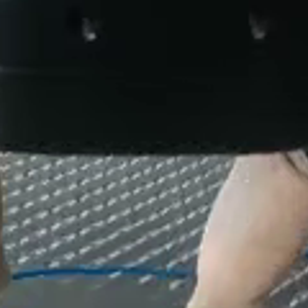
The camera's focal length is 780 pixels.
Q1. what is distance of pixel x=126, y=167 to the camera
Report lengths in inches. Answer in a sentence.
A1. It's about 23.9 inches away.

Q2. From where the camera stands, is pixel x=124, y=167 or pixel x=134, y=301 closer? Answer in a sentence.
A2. The closer one is pixel x=134, y=301.

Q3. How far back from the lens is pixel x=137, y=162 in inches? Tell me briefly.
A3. About 24.2 inches.

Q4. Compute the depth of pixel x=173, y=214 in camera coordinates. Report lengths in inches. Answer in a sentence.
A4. That's 22.4 inches.

